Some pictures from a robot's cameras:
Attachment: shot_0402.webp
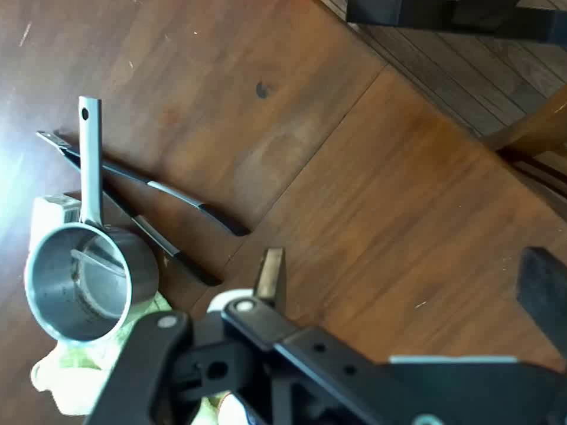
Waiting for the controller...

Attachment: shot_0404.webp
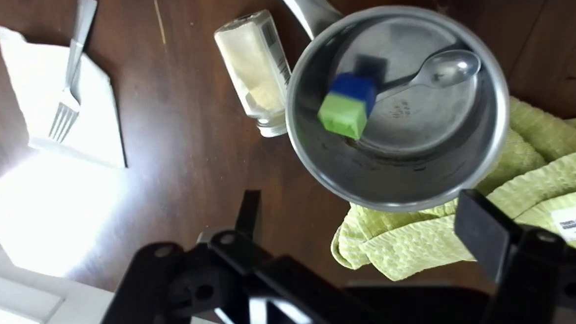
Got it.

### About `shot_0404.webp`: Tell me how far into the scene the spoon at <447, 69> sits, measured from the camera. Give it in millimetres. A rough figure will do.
257

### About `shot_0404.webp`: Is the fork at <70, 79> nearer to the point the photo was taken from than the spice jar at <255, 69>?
No.

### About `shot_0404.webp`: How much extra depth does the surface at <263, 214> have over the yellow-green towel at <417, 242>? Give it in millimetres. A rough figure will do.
108

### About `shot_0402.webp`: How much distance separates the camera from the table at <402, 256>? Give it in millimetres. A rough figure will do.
507

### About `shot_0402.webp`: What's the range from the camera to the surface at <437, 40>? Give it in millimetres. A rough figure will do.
1260

